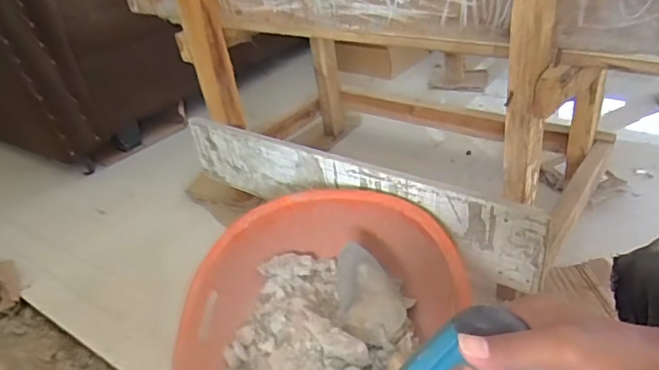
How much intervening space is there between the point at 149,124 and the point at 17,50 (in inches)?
17.49

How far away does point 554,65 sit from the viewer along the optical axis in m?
0.644

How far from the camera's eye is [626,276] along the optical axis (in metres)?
0.442

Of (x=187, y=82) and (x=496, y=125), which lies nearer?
(x=496, y=125)

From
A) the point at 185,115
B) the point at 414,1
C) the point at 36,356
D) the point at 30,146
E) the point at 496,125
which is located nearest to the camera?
the point at 414,1

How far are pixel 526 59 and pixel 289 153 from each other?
1.624 feet

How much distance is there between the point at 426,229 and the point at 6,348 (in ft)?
2.637

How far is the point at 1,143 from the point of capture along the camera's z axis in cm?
166.9

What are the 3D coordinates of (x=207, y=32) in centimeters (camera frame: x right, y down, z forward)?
(-22.9, -29.0, 102.1)

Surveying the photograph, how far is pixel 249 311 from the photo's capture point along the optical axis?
34.94 inches

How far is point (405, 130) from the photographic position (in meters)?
1.306

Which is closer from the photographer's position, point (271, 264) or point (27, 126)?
point (271, 264)

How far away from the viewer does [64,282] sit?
1098mm

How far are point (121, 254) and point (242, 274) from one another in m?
0.389

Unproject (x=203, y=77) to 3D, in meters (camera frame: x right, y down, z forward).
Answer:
(-0.255, -0.219, 1.093)

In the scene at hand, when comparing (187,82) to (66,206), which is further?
(187,82)

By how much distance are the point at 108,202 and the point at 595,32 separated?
113.3 cm

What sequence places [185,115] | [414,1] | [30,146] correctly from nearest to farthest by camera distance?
1. [414,1]
2. [30,146]
3. [185,115]

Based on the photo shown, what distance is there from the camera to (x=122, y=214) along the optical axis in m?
1.267

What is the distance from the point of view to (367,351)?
711 mm

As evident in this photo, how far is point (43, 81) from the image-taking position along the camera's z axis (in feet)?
4.334

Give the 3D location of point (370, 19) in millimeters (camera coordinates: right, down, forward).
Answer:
(65, -258, 810)

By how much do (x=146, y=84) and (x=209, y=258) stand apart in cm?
76.4
